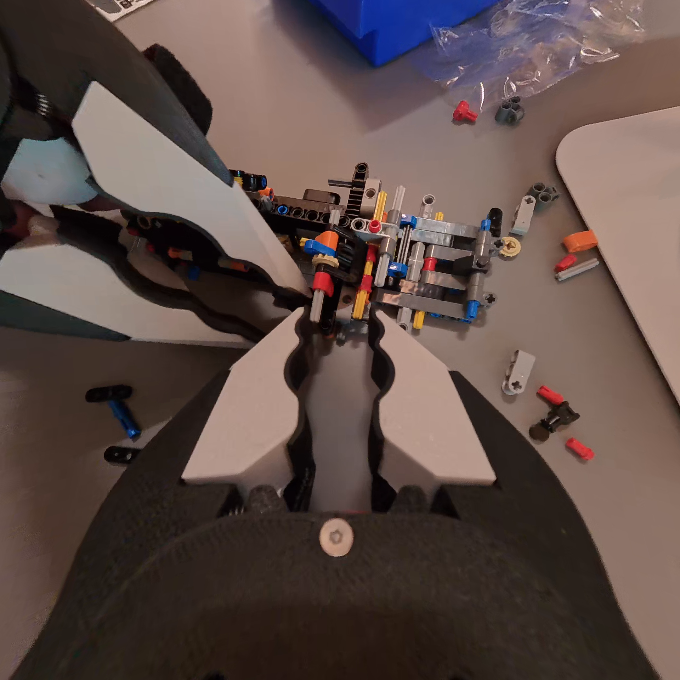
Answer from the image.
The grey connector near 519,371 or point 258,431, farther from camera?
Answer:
It's the grey connector near 519,371.
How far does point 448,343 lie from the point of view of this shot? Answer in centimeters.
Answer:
The camera is 15.5cm from point 448,343.
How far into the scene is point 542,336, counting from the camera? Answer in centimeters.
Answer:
Depth: 15.3cm.
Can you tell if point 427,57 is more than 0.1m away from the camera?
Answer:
yes
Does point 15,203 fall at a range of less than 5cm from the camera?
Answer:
no
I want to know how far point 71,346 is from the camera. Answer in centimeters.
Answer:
Somewhere near 17.0cm.
